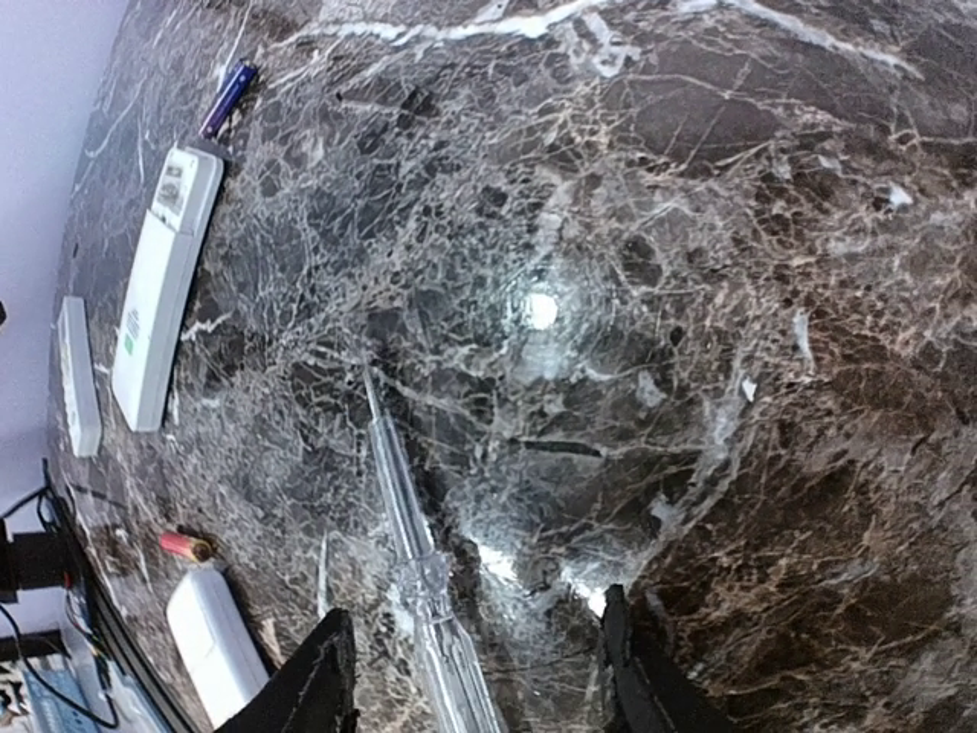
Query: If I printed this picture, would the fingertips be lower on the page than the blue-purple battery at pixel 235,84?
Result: Yes.
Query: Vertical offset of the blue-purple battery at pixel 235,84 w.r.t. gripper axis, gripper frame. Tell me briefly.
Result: Estimate: 4.6in up.
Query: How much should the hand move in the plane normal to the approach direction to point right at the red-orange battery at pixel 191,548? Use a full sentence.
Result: It's 4.7in to the left and 2.5in down in the gripper's frame.
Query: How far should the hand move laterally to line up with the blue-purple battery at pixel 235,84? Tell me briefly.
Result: Best guess: 4.2in to the left.
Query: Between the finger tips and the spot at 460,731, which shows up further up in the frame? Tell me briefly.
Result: The finger tips are further up in the frame.
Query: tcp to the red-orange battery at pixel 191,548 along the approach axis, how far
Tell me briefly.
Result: Something like 3.0in.
